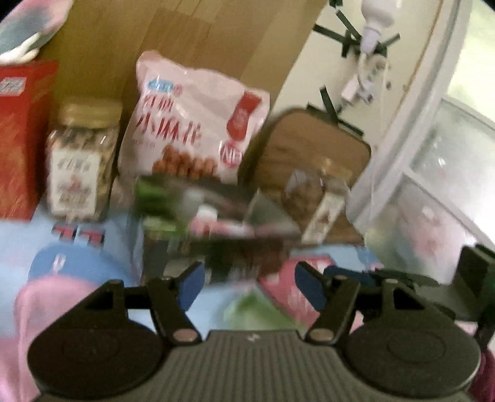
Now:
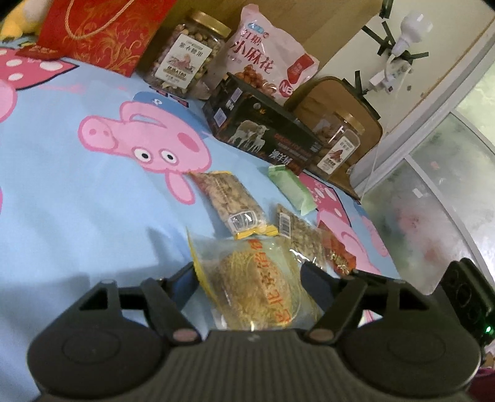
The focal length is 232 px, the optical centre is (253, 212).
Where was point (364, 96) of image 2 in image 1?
[339, 116]
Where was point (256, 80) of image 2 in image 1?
[184, 163]
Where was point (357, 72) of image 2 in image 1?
[323, 89]
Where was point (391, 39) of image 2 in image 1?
[353, 32]
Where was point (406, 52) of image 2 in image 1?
[378, 43]
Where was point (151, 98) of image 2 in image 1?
[51, 258]
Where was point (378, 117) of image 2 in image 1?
[362, 133]
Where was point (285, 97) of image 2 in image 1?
[234, 167]
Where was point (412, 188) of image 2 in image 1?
[420, 207]
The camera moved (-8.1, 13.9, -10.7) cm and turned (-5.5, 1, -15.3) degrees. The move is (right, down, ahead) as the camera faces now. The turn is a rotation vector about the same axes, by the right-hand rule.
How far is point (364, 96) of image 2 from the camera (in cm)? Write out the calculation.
In image 1: (339, 116)
Lens distortion: too large to triangulate
Estimated depth ≈ 57.1 cm
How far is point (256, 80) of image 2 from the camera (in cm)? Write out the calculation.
In image 1: (184, 163)
Lens distortion: too large to triangulate
Estimated depth ≈ 40.1 cm
